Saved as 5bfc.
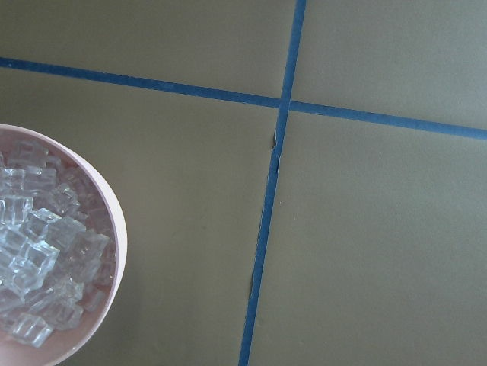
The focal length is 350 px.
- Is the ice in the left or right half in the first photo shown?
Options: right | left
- left
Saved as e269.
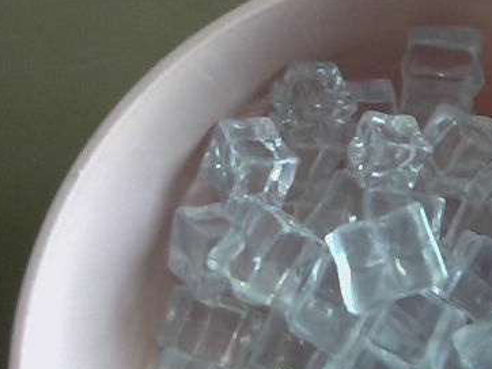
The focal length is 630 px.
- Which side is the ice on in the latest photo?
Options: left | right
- right
